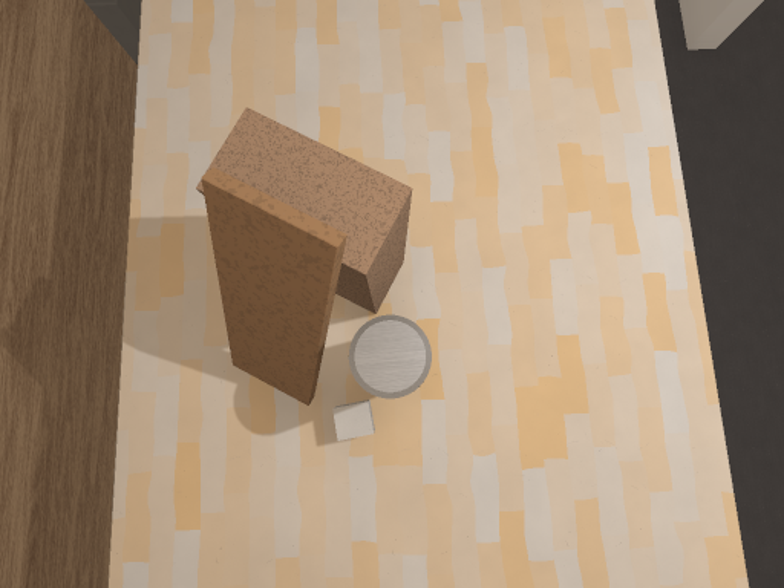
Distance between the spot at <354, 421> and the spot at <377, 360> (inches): 5
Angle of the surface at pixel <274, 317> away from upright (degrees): 27
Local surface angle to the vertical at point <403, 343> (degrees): 90
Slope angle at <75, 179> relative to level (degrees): 90
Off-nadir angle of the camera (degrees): 10
